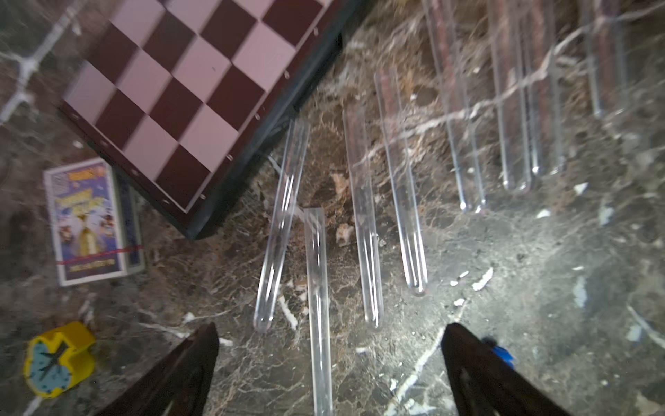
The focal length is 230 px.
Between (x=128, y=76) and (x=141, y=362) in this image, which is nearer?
(x=128, y=76)

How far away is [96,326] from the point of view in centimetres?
20.3

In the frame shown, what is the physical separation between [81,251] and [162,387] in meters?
0.189

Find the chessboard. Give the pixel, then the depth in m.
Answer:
(186, 82), 0.161 m

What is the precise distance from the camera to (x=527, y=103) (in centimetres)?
16.1

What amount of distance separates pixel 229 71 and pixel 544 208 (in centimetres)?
23.3

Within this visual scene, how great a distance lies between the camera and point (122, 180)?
0.189m

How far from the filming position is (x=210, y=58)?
0.159m

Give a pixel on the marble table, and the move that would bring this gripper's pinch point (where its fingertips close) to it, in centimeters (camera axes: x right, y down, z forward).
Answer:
(540, 287), offset (14.8, 0.5, 6.5)

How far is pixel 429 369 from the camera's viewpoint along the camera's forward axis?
169 millimetres

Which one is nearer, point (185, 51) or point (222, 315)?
point (185, 51)

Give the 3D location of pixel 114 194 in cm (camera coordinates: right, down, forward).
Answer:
(-16.5, -0.5, 18.1)

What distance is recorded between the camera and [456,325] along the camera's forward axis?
0.289ft

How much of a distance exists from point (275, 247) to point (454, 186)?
140mm

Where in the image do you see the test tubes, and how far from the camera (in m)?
(363, 216), 0.175 m

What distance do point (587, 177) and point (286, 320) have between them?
233 millimetres

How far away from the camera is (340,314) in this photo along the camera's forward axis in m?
0.177

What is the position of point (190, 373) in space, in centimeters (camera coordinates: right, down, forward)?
(-4.6, 5.4, 7.8)

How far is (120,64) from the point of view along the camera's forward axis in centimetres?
16.8
